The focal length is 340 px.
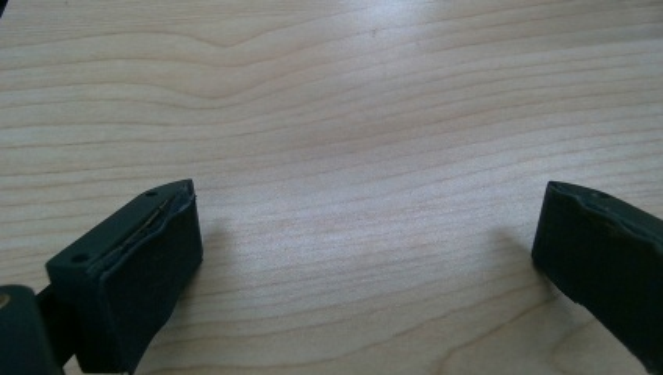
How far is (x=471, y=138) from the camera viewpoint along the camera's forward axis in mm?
114

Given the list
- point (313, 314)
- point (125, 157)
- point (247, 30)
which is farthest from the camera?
point (247, 30)

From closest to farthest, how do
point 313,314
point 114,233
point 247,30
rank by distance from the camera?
point 114,233 → point 313,314 → point 247,30

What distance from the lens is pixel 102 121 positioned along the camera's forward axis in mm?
118

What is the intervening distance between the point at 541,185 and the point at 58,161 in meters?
0.157

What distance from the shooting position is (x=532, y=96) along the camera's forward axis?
0.122m

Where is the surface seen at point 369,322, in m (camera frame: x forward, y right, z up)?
(0.090, 0.010, -0.036)

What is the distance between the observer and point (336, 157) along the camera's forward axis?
111mm

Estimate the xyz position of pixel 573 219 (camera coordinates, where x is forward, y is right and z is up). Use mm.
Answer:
(72, 51, -7)

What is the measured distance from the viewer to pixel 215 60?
0.422 ft

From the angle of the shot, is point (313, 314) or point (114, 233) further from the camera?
point (313, 314)

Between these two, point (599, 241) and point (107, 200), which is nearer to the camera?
point (599, 241)

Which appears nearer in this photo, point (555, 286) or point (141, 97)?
point (555, 286)

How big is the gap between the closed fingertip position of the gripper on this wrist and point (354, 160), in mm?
11

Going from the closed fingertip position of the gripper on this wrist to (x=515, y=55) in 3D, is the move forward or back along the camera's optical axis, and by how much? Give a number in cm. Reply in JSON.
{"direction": "forward", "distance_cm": 1.8}

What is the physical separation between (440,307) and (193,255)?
2.60 inches

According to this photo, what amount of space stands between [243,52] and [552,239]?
119mm

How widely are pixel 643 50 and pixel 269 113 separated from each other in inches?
5.70

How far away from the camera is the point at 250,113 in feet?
0.389

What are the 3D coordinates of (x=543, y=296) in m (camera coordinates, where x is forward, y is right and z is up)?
(0.093, 0.058, -0.030)

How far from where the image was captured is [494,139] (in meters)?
0.114

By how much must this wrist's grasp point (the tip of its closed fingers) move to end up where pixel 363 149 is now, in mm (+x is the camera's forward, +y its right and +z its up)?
(1, 1, 15)

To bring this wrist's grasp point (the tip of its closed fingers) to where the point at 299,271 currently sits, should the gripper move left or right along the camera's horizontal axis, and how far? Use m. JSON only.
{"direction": "left", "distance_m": 0.019}

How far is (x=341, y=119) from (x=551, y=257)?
0.073 m

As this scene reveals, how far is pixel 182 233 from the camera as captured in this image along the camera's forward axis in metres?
0.076

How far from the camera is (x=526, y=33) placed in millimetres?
134

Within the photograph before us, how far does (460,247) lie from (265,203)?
2.35 inches
